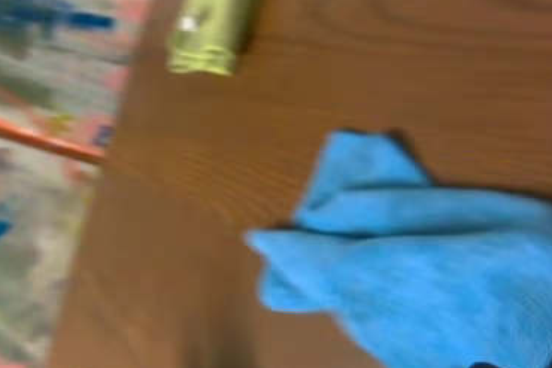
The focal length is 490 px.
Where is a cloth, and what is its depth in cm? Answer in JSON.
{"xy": [464, 277], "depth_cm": 28.2}
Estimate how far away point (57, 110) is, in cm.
114.5
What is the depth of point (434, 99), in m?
0.366
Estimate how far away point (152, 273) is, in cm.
69.1
